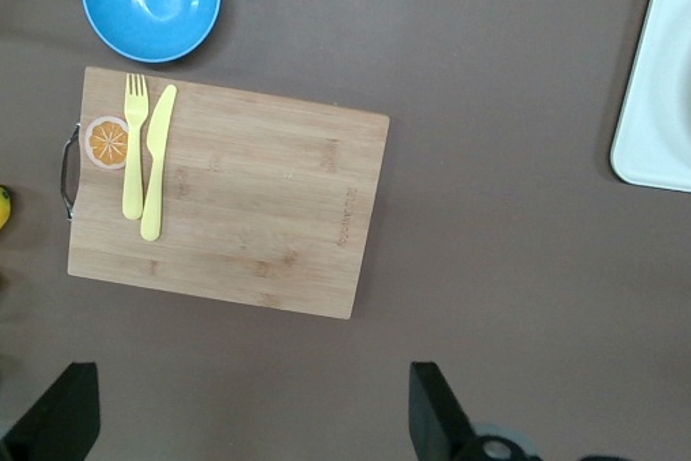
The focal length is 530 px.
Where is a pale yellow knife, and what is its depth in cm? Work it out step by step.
Position in the image: (158, 128)
Edges: (146, 240), (164, 90)
Size in pixels = sqrt((164 - 146)^2 + (240 - 90)^2) = 151 px
Real size: about 16.7 cm
Distance from the camera = focal length * real size / size in pixels = 530 * 16.7 / 151 = 58.6 cm
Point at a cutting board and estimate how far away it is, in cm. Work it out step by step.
Position in the image: (271, 176)
Edges: (80, 170), (370, 218)
Size in pixels = sqrt((370 - 80)^2 + (218 - 170)^2) = 294 px
Real size: about 32.5 cm
Distance from the camera = focal length * real size / size in pixels = 530 * 32.5 / 294 = 58.6 cm
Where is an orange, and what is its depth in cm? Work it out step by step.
Position in the image: (108, 131)
Edges: (106, 116), (106, 167)
Size in pixels = 167 - 116 = 51 px
Real size: about 5.6 cm
Distance from the camera = focal length * real size / size in pixels = 530 * 5.6 / 51 = 58.2 cm
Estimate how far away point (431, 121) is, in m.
0.58
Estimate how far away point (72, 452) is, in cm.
13.3
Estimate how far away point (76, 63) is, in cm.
57.2
